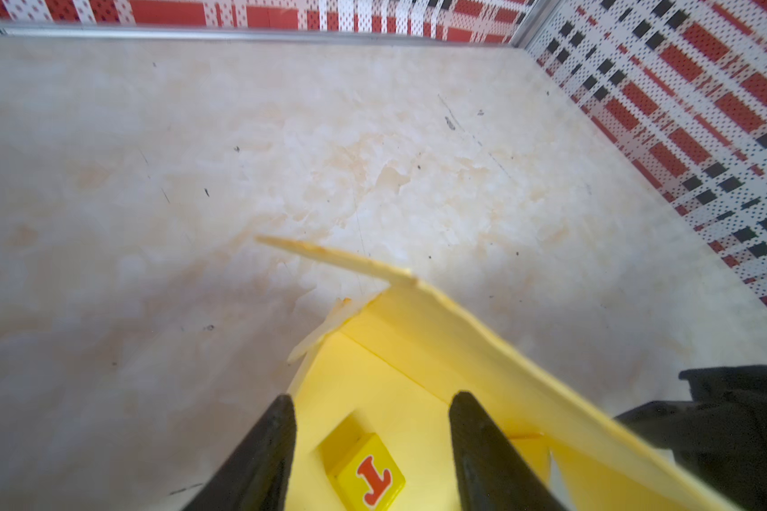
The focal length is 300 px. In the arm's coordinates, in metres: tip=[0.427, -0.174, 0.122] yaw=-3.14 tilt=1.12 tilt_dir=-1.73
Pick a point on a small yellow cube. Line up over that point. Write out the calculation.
Small yellow cube: at (366, 476)
Spot straight below the gripper: (311, 442)
Offset right in the picture ≈ 0.028 m
Offset up in the picture ≈ -0.015 m
Picture right, in the arm's axes = (cos(yaw), sin(yaw)) = (cos(-3.14), sin(-3.14)) = (-1.000, -0.002)
Picture up, in the arm's axes = (-sin(yaw), cos(yaw)) = (0.002, -1.000)
Move = offset right * picture right + offset up * picture up = 0.028 * (-1.000, -0.002) + (-0.015) * (0.002, -1.000) = (-0.028, 0.015) m
New position = tip + move = (0.427, -0.174) + (-0.028, 0.015) = (0.399, -0.159) m
Length of the move = sqrt((-0.028)^2 + 0.015^2) = 0.032 m
Lined up to begin with (within 0.02 m)? 0.032 >= 0.02, so no
